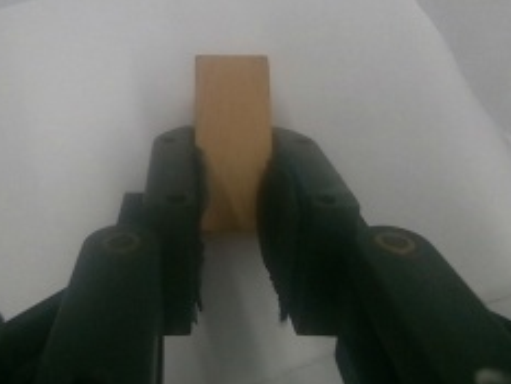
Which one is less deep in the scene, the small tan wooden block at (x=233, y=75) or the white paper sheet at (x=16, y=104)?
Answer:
The small tan wooden block, it seems.
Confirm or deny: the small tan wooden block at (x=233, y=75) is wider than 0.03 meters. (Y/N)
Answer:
N
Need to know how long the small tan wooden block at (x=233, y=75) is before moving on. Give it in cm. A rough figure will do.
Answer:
3 centimeters.
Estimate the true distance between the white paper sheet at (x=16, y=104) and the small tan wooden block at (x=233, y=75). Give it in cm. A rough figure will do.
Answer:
My estimate is 6 centimeters.
